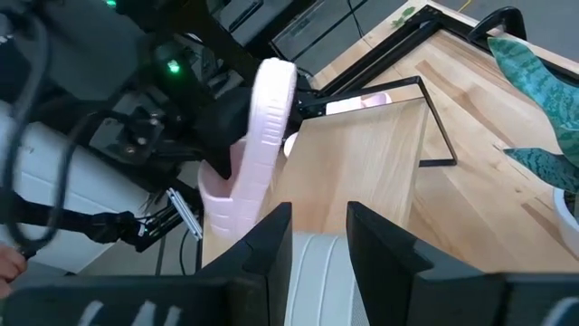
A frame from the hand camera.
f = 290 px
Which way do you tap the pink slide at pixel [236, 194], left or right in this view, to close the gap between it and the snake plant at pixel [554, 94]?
right
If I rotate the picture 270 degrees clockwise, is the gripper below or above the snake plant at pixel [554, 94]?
below
